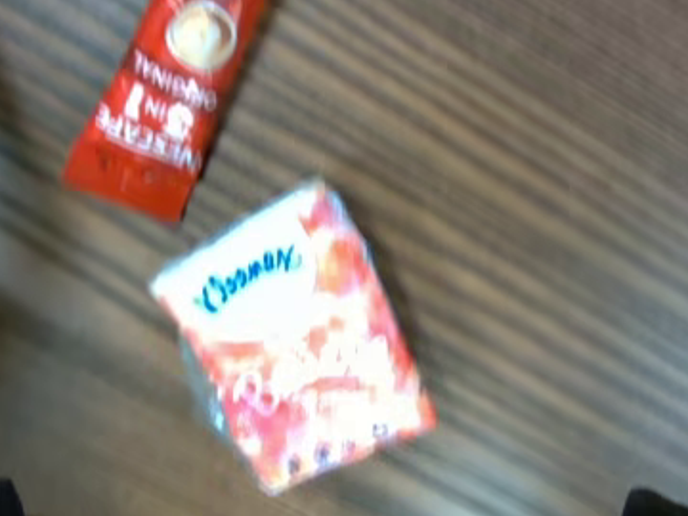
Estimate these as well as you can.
**The spot at [274, 81] — depth?
(A) 10.0 cm (B) 17.3 cm**
B

**Is the distance from the camera to the spot at [270, 140] greater than the distance to the spot at [88, 455]?
(A) Yes (B) No**
B

**Is the spot at [262, 50] or is the spot at [69, 421] the farther one from the camera?
(A) the spot at [69, 421] (B) the spot at [262, 50]**
A

**Find the distance between the spot at [444, 297] and the camera.
(A) 18.8 cm (B) 37.5 cm (C) 26.5 cm**
A

**What distance separates the spot at [274, 81] from the spot at [270, 140]? I need it in centimeters.**
1.6 cm

**Looking at this photo, what's the depth of the spot at [35, 343]?
(A) 53.3 cm (B) 12.2 cm (C) 19.9 cm (D) 32.6 cm**
C

